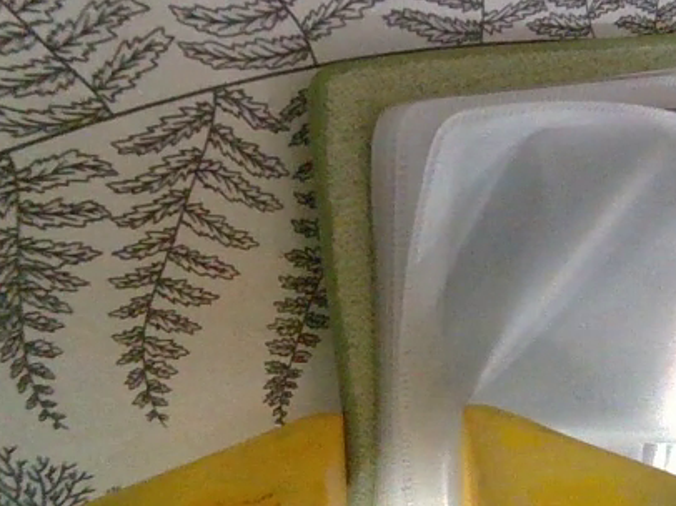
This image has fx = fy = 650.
The gap from the gripper tips to the green cover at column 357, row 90 is around 5.1 cm.
